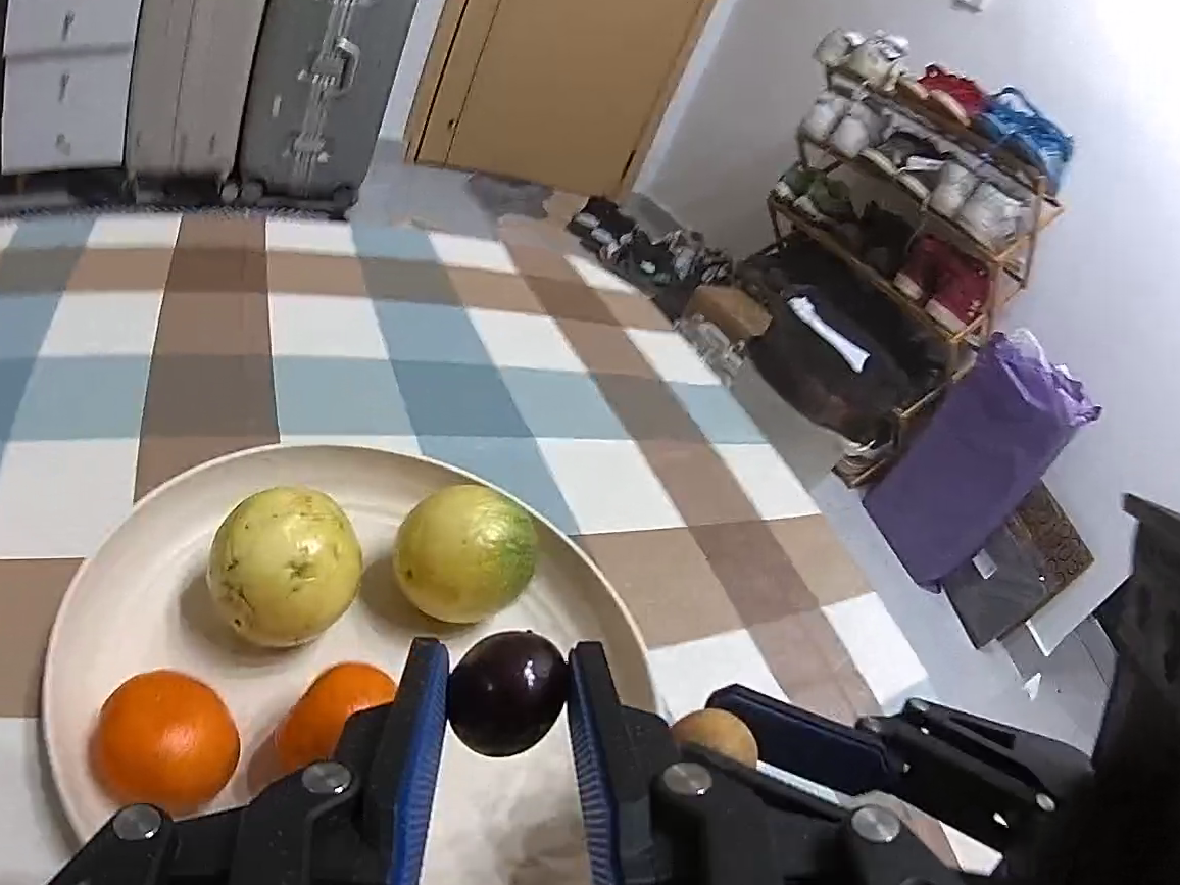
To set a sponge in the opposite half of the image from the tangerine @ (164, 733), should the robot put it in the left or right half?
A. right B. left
A
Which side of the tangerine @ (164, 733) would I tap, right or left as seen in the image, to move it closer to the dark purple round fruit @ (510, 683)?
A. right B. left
B
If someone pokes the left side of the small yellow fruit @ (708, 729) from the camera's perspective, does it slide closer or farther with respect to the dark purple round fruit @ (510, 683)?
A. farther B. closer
A
